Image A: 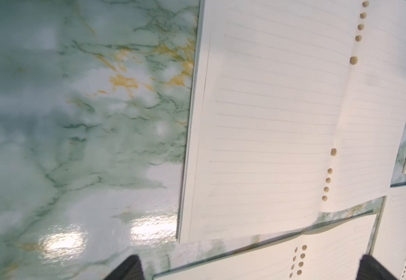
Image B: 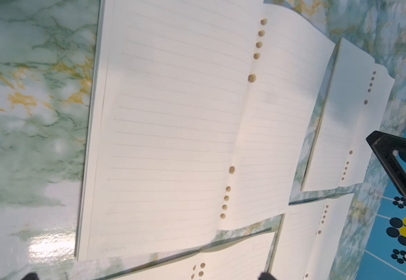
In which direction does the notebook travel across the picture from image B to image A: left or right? right
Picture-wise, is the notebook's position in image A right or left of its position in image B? right
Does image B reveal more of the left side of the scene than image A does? no
